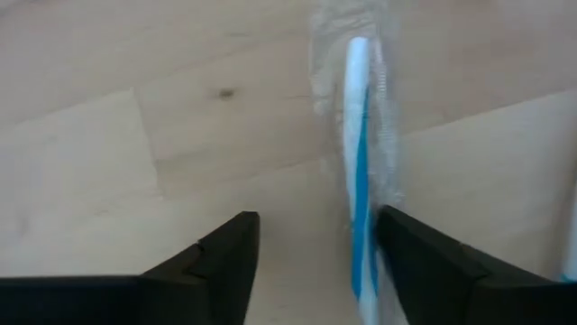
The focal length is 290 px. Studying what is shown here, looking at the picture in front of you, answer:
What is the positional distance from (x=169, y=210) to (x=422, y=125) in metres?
0.090

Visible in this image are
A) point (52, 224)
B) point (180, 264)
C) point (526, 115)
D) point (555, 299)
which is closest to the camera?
point (555, 299)

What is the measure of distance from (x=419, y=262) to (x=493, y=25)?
0.073 meters

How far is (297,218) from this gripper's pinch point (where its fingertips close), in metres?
0.013

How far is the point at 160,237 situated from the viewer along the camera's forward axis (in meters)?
0.106

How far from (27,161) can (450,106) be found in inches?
5.90

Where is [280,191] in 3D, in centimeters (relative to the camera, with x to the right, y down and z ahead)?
(-0.3, 0.9, 9.9)

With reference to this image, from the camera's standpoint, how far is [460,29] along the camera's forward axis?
87mm

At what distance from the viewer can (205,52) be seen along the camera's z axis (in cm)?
9.6

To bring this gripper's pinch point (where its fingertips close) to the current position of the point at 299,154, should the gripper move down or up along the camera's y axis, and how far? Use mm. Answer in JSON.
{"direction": "up", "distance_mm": 23}

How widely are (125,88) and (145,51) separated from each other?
0.015 meters

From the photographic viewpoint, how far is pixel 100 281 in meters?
0.036

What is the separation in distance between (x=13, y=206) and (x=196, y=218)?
0.240ft

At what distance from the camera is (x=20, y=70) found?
0.340 ft

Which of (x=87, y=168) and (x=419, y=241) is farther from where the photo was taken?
(x=87, y=168)

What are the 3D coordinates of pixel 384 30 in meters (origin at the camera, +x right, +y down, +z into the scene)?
(0.029, -0.042, 0.089)

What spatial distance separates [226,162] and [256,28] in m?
0.044

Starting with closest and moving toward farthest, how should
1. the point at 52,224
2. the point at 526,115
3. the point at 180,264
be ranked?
the point at 180,264 → the point at 526,115 → the point at 52,224

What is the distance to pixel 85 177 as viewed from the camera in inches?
4.18

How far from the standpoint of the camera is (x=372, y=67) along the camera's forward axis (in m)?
0.091

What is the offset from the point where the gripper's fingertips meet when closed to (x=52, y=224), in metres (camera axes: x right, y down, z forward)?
(-0.101, 0.003, 0.000)

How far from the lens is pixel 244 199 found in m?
0.101

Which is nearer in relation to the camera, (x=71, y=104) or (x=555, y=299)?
(x=555, y=299)

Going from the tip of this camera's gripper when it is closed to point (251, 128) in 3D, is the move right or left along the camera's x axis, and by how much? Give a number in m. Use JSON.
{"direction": "left", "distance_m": 0.023}

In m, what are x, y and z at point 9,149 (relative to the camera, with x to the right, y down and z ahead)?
(-0.105, -0.006, 0.108)

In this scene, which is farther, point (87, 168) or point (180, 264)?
point (87, 168)

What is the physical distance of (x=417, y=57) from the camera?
89mm
